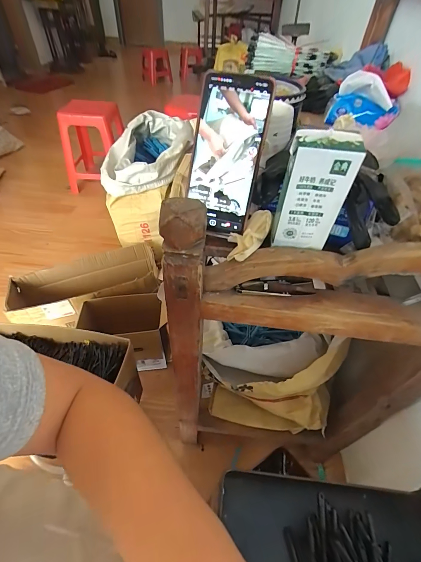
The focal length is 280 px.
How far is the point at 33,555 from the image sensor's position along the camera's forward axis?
0.256 meters

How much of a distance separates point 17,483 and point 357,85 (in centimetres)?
91.4

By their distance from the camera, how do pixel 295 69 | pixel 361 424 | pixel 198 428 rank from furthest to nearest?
pixel 295 69 > pixel 198 428 > pixel 361 424

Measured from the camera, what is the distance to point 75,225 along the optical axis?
163.7 centimetres

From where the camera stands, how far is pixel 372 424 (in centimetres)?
57.3

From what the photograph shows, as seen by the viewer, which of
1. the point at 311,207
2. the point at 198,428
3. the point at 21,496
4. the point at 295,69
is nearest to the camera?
the point at 311,207

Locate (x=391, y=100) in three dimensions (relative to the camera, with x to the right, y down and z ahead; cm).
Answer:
(39.8, -39.6, 62.3)

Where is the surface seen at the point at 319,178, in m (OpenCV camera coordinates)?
(0.097, -0.090, 0.251)

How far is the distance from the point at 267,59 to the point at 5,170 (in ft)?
6.789

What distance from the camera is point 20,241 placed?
1.514 meters

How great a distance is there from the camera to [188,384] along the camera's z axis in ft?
1.730

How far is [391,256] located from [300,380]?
0.285 metres

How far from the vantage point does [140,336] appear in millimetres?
820

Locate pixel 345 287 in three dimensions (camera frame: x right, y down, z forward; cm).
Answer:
(17.5, 0.8, 36.7)

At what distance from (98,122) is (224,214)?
1.621 m

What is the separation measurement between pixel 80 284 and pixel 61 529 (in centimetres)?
94.2

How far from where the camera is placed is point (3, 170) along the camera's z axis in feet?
7.163

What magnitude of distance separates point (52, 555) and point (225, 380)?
0.327 meters

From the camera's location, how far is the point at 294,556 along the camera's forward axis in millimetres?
185

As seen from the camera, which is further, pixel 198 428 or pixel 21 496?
pixel 198 428

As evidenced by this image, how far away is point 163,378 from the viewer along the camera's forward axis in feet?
3.236

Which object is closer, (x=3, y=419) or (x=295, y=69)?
(x=3, y=419)

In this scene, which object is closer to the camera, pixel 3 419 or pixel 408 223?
pixel 3 419
